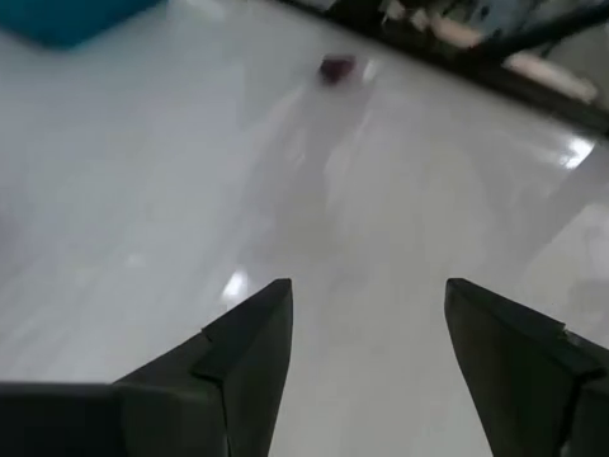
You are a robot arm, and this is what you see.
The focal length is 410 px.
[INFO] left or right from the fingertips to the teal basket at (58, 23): Left.
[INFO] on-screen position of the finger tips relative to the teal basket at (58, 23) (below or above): Below.
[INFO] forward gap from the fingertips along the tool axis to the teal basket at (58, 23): 9.7 in.
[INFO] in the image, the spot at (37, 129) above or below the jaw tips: Above.
